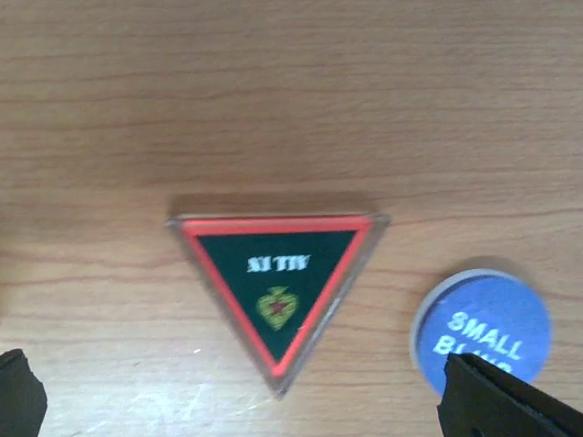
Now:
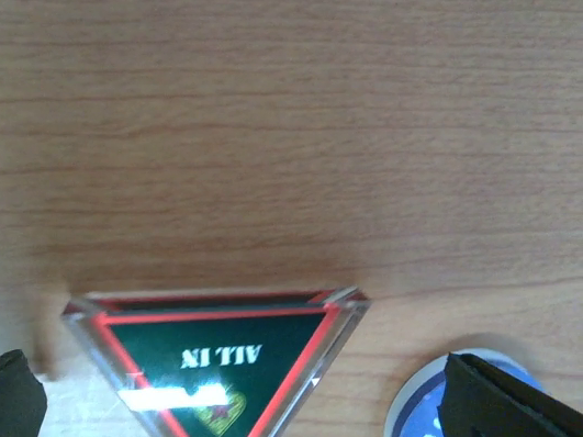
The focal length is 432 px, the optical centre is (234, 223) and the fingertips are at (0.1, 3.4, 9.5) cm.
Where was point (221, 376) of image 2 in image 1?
[278, 279]
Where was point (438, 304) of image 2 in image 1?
[449, 230]
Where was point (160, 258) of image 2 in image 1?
[233, 188]
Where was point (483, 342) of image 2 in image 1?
[488, 263]
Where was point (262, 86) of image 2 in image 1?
[306, 60]
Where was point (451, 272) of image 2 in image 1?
[458, 203]
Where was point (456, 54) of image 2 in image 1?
[449, 33]
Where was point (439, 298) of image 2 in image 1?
[449, 224]
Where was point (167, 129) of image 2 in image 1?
[238, 92]
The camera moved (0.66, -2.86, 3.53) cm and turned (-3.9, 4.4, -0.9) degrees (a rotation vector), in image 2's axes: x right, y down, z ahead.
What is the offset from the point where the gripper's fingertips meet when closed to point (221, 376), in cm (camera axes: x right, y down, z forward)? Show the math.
Match in image 1: (278, 279)
Lens distortion: small
Without the rotation = (278, 279) rotated by (3.9, -4.4, 0.9) degrees = (244, 250)
Disparity in y = 250 - 376 = -126 px
Pixels from centre = 250 - 223 = 27 px
Depth = (focal length · move down - pixels from centre · move ahead) / disparity = (432 · (-2.86) - 27 · 3.53) / (-126) = (-1235.52 - 95.31) / (-126) = -1330.83 / (-126) = 10.6 cm
Right of the camera = (x - centre x) · depth / focal length = (221 - 234) · 10.6 / 432 = -0.3 cm
Down from the camera = (y - centre y) · depth / focal length = (376 - 223) · 10.6 / 432 = 3.8 cm
Offset = (right, down, depth) - fingertips = (-0.3, 3.8, 10.6) - (0.1, 3.4, 9.5) = (-0.4, 0.4, 1.1) cm
Between the fingers? maybe
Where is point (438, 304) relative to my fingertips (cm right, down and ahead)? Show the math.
Match in image 1: (449, 230)
Lens distortion: small
Without the rotation = (449, 230) rotated by (3.9, -4.4, 0.9) degrees = (409, 204)
Disparity in y = 204 - 304 = -100 px
Pixels from centre = 204 - 223 = -19 px
Depth = (focal length · move down - pixels from centre · move ahead) / disparity = (432 · (-2.86) - (-19) · 3.53) / (-100) = (-1235.52 - (-67.07)) / (-100) = -1168.45 / (-100) = 11.7 cm
Right of the camera = (x - centre x) · depth / focal length = (438 - 234) · 11.7 / 432 = 5.5 cm
Down from the camera = (y - centre y) · depth / focal length = (304 - 223) · 11.7 / 432 = 2.2 cm
Offset = (right, down, depth) - fingertips = (5.5, 2.2, 11.7) - (0.1, 3.4, 9.5) = (5.4, -1.2, 2.2) cm
Between the fingers? no
